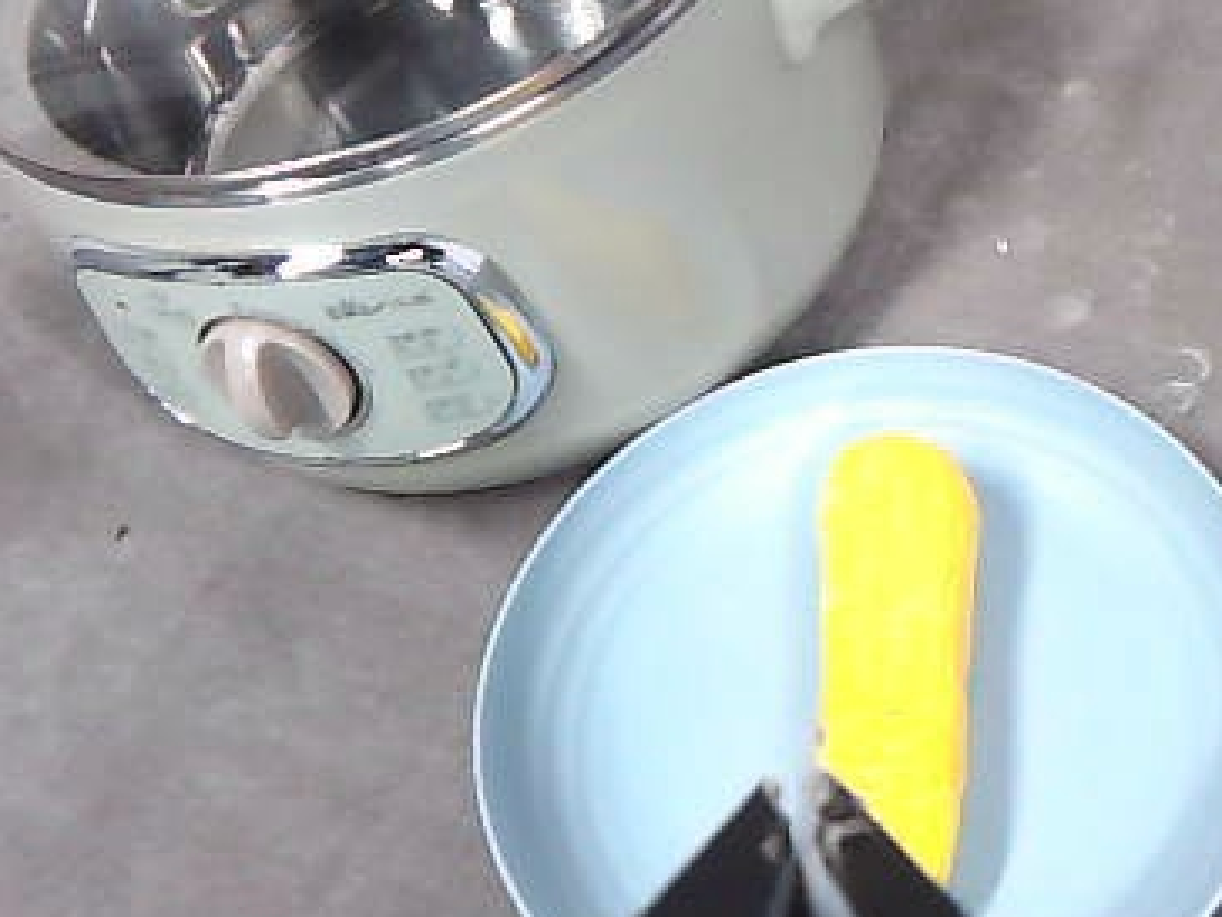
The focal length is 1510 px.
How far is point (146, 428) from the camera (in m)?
0.497
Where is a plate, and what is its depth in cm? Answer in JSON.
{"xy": [646, 690], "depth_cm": 40.0}
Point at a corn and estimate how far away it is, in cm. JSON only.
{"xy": [898, 505], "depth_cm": 37.5}
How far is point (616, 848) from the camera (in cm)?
37.6
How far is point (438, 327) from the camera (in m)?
0.366
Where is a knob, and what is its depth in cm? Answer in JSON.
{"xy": [280, 377], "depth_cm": 37.3}
